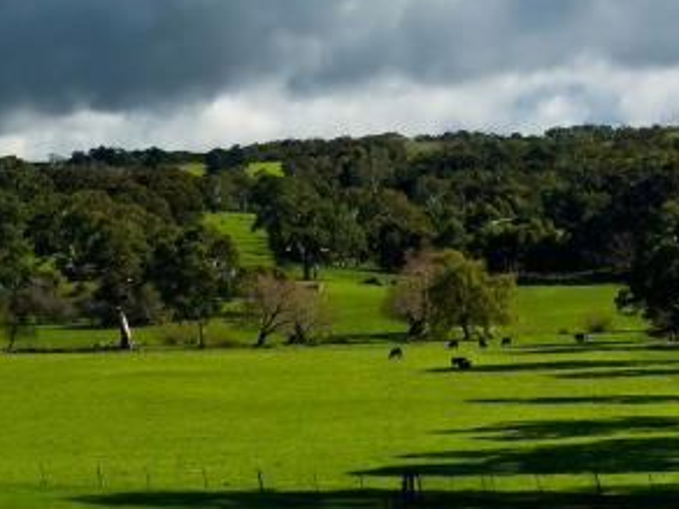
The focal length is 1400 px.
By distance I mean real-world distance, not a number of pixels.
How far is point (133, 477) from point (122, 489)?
4.78m

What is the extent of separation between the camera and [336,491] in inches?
2309

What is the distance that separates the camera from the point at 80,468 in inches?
2621

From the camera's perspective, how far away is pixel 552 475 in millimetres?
64012

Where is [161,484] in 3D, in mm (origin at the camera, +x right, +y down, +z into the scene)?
(-7728, 9918, 60720)

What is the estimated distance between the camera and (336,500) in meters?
55.1

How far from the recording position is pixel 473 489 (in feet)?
194

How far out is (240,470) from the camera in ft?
217

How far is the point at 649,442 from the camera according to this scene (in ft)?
249

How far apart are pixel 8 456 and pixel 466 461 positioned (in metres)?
23.4

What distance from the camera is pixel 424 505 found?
5416 cm

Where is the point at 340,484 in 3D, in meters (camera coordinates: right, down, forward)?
(-0.01, 9.90, 61.20)

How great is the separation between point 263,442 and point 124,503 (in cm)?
2622

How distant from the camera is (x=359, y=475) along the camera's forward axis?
64.6 metres

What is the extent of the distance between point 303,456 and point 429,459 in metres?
6.45

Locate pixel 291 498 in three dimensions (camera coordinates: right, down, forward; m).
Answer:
(-1.93, 9.58, 55.73)
